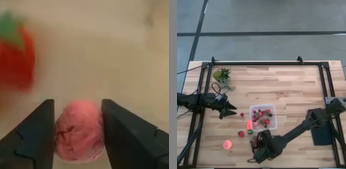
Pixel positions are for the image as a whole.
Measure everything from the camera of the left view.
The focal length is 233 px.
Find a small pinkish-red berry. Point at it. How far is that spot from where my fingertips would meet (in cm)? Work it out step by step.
Where the fingertips would meet: at (84, 110), depth: about 10.9 cm
Small pinkish-red berry: at (78, 131), depth: about 9.8 cm
Forward = object depth - fingertip depth = 9.8 - 10.9 = -1.1 cm
Right of the fingertips: about -0.3 cm
Down from the fingertips: about 0.7 cm
Straight-line distance = sqrt(forward^2 + right^2 + down^2) = sqrt((-1.1)^2 + (-0.3)^2 + 0.7^2) = 1.3 cm
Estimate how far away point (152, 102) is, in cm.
11.2
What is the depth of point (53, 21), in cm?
12.4
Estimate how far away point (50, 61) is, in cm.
12.4
